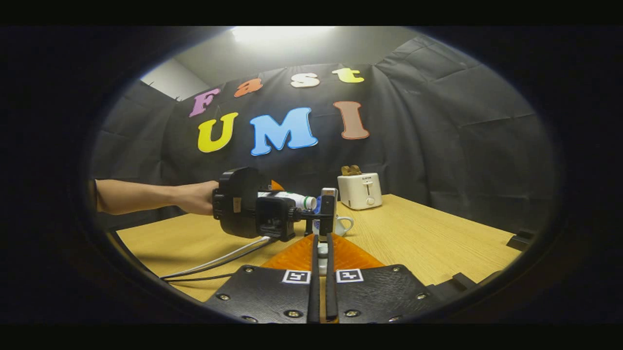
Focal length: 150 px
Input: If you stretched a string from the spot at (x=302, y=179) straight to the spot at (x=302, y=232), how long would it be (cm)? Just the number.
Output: 39.2
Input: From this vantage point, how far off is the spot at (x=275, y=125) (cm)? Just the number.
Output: 69.5
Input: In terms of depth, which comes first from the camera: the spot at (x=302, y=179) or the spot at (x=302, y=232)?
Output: spot at (x=302, y=232)
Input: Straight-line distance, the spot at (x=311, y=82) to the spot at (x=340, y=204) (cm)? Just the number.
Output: 83.0
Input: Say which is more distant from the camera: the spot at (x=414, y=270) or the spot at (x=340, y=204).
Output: spot at (x=340, y=204)
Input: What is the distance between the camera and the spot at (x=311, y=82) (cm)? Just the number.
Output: 67.5
